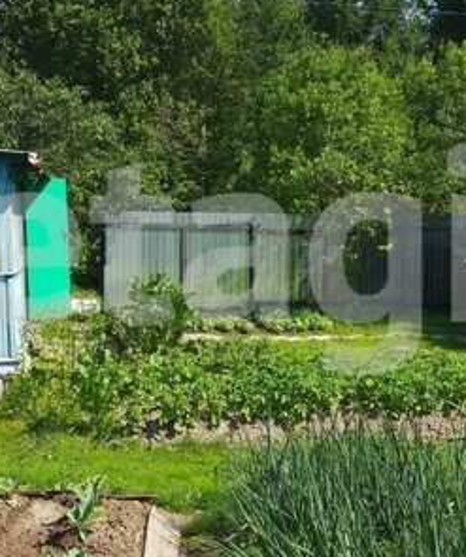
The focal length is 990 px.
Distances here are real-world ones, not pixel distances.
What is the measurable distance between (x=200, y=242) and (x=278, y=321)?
6.70ft

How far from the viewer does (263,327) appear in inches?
603

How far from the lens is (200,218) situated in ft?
53.7

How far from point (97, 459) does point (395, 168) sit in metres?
12.0

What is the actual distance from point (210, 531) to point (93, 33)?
1983cm

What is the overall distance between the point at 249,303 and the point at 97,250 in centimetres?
376

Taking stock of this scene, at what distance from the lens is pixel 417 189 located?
18406 millimetres

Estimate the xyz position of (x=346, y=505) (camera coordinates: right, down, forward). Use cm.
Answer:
(42, 84, 362)

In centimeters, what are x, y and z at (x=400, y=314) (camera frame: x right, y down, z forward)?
(289, 63, 1707)

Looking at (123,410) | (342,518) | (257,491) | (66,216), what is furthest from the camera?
(66,216)

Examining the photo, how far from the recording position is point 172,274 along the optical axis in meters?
16.2

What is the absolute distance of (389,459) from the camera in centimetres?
438

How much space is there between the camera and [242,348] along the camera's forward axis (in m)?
10.1

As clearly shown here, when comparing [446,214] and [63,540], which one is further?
[446,214]

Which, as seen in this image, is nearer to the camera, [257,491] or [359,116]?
[257,491]

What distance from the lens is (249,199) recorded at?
20.1m

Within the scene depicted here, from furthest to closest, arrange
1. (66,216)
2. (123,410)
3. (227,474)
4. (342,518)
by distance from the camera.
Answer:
1. (66,216)
2. (123,410)
3. (227,474)
4. (342,518)

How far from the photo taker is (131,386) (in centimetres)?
818

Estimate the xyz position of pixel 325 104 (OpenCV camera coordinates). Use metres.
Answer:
(1.72, -3.21, 18.67)

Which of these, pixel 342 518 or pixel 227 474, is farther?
pixel 227 474

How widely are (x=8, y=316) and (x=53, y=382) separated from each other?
7.20 ft

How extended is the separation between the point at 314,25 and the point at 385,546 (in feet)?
112

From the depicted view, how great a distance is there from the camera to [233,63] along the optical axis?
26930 mm
